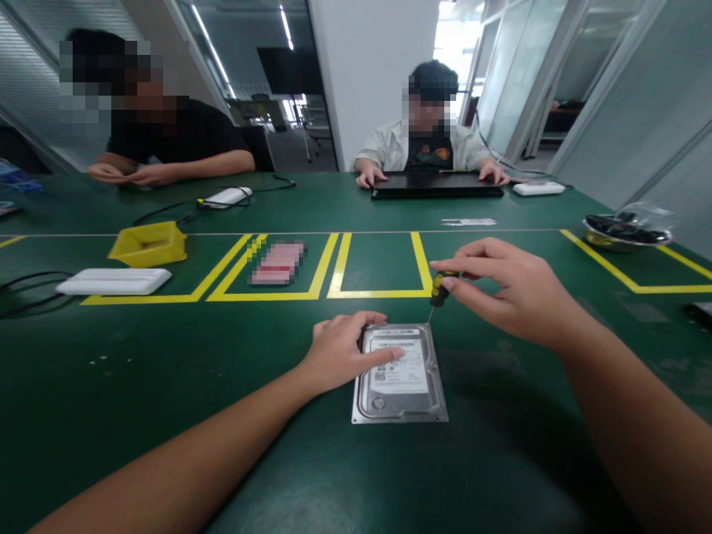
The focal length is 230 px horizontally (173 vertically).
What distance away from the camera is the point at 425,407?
9.45 inches

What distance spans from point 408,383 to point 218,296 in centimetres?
37.3

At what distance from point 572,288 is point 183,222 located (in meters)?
0.943

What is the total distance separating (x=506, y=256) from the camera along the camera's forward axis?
0.178 m

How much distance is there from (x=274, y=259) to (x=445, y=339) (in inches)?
15.63

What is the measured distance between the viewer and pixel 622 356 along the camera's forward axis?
136 millimetres

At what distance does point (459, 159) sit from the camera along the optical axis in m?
1.005

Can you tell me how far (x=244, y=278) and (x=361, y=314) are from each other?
0.279 m

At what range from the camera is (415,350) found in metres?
0.292

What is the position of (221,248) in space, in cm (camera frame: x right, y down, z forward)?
(-30.2, -5.7, 58.5)

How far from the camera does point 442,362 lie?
0.302 m

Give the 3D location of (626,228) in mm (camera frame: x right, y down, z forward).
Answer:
(570, -109, 416)

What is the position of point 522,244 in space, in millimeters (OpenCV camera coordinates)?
(404, -73, 515)

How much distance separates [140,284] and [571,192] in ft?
3.889

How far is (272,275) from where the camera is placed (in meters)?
0.477

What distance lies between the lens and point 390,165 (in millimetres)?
1068

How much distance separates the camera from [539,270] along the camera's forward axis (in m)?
0.154

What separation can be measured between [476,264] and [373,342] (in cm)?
20.6
